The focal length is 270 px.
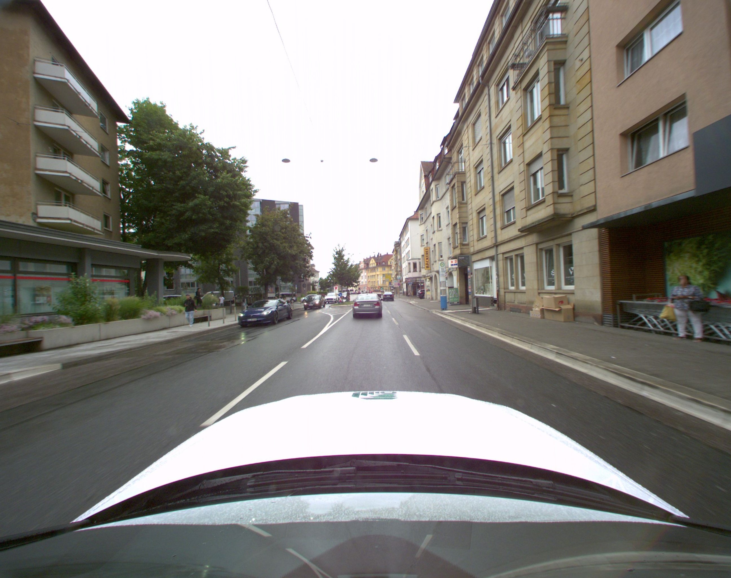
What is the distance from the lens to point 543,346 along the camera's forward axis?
22.1ft

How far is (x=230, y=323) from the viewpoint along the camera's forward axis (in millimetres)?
16923

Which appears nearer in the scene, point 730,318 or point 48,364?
point 730,318

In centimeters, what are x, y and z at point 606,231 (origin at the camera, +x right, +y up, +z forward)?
(762, 177, 885)

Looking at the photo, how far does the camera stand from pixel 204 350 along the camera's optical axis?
8318 millimetres

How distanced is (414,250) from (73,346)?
167ft

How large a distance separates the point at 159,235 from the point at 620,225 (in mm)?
30143

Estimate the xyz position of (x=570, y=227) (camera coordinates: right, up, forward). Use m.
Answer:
(7.62, 2.26, 10.45)

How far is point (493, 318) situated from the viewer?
12622 mm

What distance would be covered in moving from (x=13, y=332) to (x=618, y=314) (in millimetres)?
19820

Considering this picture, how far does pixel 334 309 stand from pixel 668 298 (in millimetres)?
21287

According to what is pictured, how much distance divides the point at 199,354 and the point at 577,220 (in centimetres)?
1335

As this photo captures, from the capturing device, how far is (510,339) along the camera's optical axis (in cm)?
837

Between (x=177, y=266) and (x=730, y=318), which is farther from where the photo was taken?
(x=177, y=266)

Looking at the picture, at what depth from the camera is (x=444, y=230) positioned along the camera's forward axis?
2901cm

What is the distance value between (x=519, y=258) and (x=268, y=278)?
26.1 metres

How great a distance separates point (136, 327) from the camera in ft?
43.0

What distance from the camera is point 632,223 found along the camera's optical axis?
8.32 meters

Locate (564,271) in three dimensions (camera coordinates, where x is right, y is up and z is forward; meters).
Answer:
(8.02, 0.65, 11.34)

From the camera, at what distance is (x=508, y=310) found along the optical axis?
15.5 m

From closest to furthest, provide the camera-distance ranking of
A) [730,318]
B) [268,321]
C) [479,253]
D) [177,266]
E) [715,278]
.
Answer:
[730,318] < [715,278] < [268,321] < [479,253] < [177,266]

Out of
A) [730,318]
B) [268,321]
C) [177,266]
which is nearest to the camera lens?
[730,318]
